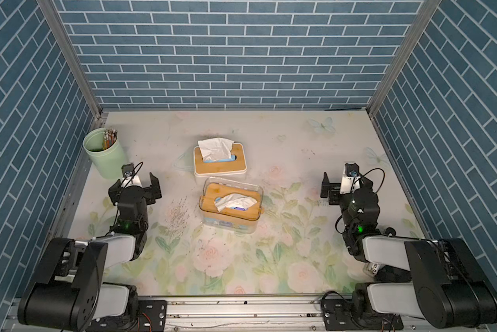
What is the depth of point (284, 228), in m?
0.906
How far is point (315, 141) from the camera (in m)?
1.143
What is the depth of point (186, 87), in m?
1.177
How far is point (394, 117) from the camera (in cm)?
112.5
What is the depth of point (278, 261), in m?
0.846
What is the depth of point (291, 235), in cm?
89.5
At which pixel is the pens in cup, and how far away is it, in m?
(109, 137), 0.906 m
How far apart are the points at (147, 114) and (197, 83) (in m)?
0.258
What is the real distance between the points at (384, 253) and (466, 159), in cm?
42.2
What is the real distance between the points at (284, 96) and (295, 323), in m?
0.804
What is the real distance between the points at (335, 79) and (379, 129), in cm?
30.5
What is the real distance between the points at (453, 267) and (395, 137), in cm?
71.3
